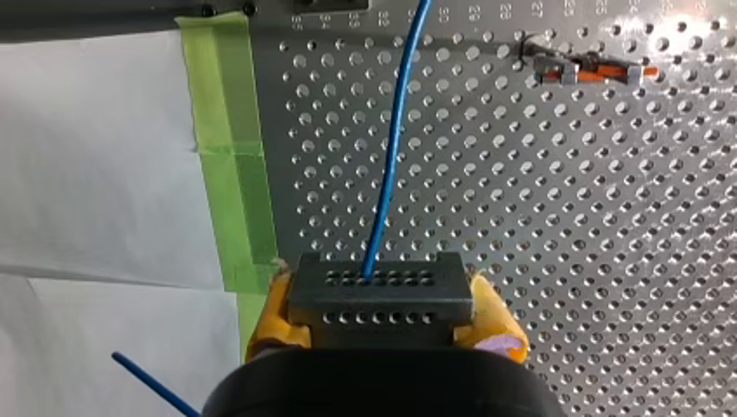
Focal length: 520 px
Distance of the spot at (659, 376) from the lens?
0.426 meters.
Distance of the spot at (364, 82) from the lens?
0.369 meters.
Distance of the spot at (124, 247) from the lens?
0.443 meters.
Distance of the spot at (233, 245) from the lens?
0.427 meters.
Distance of the spot at (165, 289) from the lens?
0.452 meters.
Distance of the spot at (28, 329) from the lens?
0.494 meters.
Give the 3D distance separating the spot at (364, 82) and the spot at (659, 376).
0.332 meters.
